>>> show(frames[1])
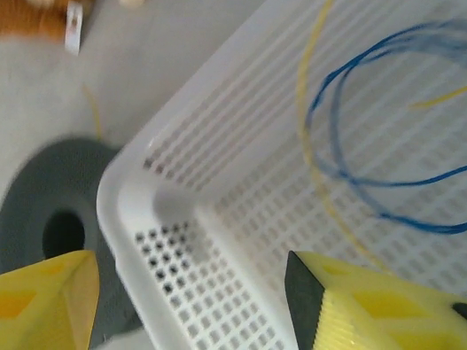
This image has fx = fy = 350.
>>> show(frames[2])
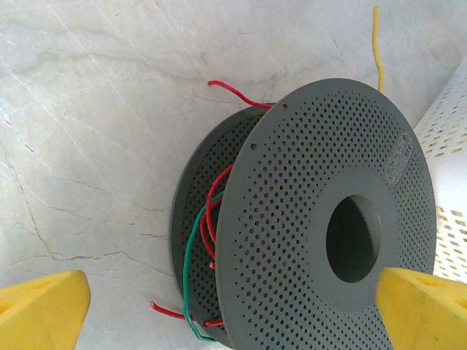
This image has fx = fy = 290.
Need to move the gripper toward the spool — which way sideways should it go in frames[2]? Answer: Right
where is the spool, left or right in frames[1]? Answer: Left
